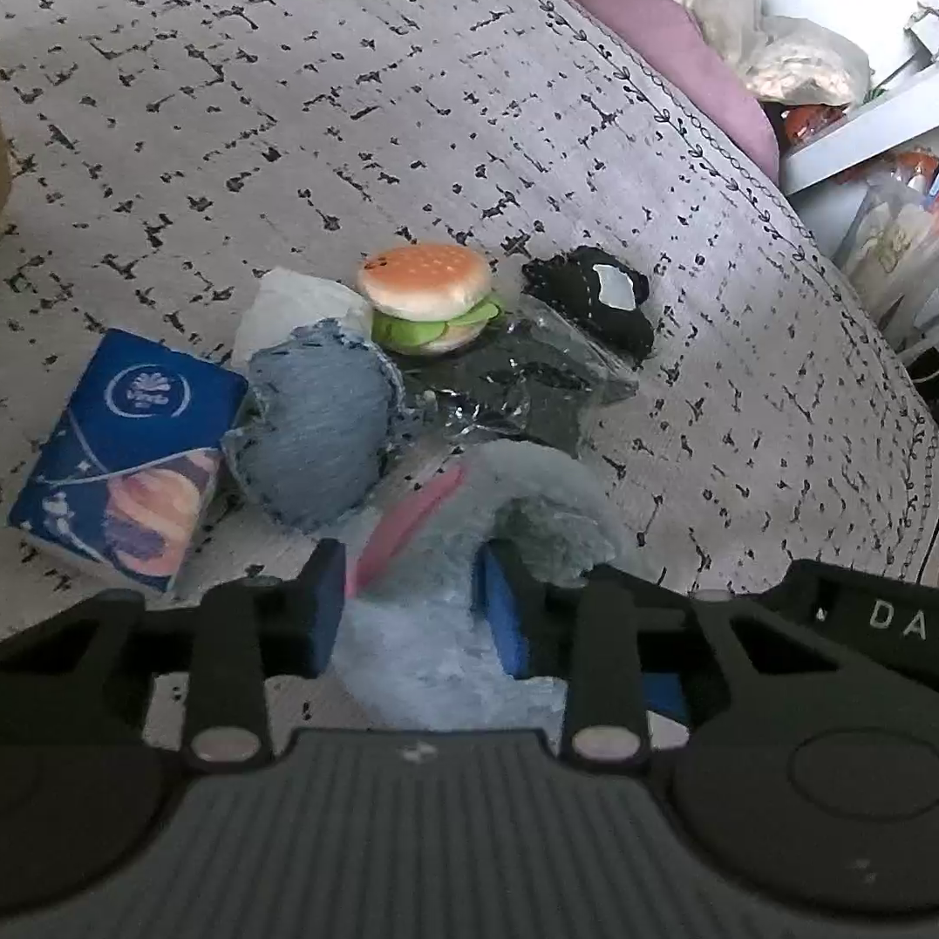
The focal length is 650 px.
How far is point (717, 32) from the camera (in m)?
0.523
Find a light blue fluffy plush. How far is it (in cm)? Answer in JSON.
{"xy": [424, 638], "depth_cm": 14.5}
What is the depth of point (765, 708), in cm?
6.0
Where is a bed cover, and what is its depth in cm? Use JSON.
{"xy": [268, 97], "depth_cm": 27.4}
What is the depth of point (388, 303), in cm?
21.4
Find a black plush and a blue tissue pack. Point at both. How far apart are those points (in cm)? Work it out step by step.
Black plush: pixel (588, 302), depth ~ 27.9 cm
Blue tissue pack: pixel (128, 453), depth ~ 16.6 cm
Gap in the image plane ~ 16.6 cm
Depth gap = 27.9 - 16.6 = 11.3 cm
Total distance = sqrt(gap in the image plane**2 + depth gap**2) = sqrt(16.6**2 + 11.3**2) = 20.1 cm
